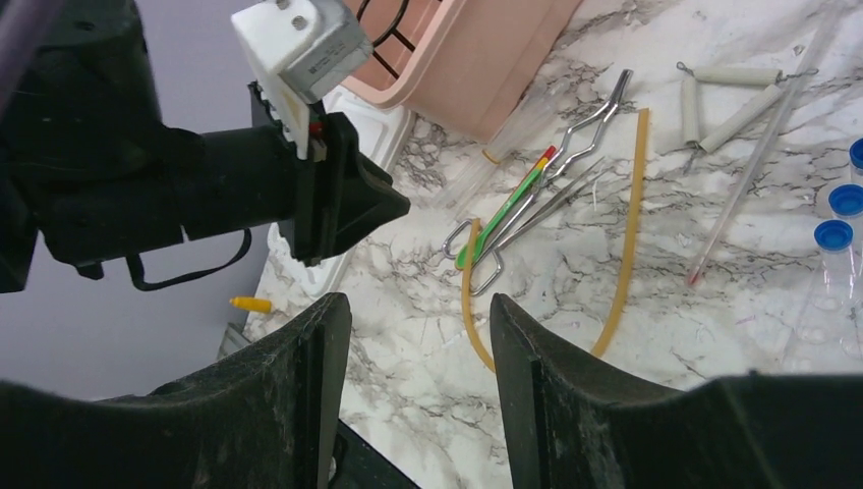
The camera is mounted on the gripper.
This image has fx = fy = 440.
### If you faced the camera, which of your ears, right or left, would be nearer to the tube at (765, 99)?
left

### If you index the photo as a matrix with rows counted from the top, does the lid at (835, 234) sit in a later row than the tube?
yes

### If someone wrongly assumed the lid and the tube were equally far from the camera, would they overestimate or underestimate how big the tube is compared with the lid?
underestimate

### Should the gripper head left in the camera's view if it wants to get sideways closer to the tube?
no

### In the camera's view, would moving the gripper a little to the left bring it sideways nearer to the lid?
no

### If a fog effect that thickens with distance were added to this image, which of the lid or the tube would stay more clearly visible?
the lid

